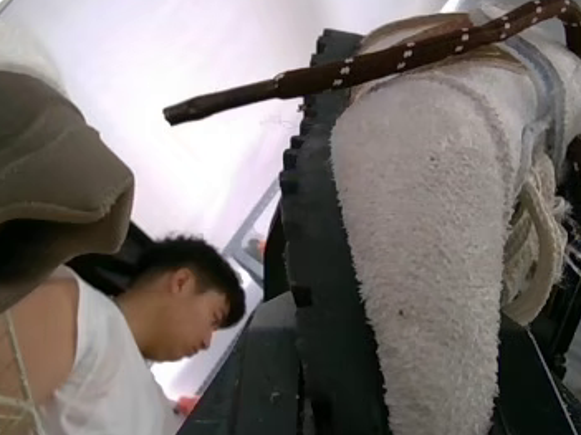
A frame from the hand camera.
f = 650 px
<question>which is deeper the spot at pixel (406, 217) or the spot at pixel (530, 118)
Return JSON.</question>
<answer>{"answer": "spot at pixel (530, 118)"}</answer>
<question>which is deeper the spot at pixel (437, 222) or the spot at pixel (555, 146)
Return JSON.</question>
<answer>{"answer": "spot at pixel (555, 146)"}</answer>
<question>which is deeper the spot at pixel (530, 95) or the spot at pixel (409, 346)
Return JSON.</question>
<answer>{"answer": "spot at pixel (530, 95)"}</answer>
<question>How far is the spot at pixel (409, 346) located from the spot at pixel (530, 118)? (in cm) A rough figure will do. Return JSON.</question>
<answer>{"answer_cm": 4}</answer>
